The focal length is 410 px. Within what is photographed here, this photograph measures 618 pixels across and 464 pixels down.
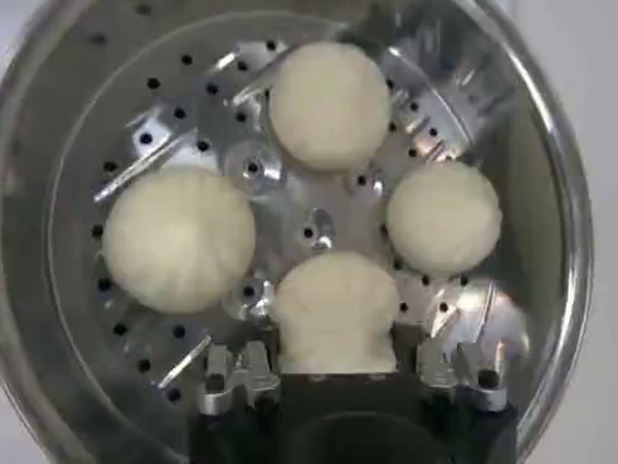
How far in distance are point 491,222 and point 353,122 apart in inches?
3.92

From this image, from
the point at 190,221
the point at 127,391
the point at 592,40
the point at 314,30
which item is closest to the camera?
the point at 190,221

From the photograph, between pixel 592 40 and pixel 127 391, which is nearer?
pixel 127 391

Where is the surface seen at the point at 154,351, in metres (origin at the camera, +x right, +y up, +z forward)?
(-0.083, -0.063, 0.219)

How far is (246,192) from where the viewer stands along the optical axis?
246mm

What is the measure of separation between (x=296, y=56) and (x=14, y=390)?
0.679 ft

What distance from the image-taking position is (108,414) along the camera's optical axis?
19.9 cm

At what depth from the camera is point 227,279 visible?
0.20 meters

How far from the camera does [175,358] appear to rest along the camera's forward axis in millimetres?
222

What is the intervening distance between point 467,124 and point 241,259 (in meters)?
0.18

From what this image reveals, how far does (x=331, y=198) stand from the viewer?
26.2cm

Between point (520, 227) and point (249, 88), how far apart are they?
0.19 m

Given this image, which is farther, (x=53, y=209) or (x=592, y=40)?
(x=592, y=40)

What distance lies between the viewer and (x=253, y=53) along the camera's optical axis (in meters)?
0.26

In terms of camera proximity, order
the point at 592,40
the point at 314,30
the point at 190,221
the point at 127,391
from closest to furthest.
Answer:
the point at 190,221
the point at 127,391
the point at 314,30
the point at 592,40

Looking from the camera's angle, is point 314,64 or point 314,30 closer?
point 314,64

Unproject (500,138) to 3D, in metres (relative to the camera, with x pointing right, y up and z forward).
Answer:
(0.123, 0.060, 0.261)

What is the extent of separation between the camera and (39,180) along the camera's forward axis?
0.635 feet

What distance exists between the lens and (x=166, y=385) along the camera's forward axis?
0.22 m

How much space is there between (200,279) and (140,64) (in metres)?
0.13

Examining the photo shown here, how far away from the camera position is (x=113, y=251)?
190mm

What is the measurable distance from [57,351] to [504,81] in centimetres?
28.0

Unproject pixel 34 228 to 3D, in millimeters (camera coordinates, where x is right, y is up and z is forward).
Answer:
(-128, 1, 193)
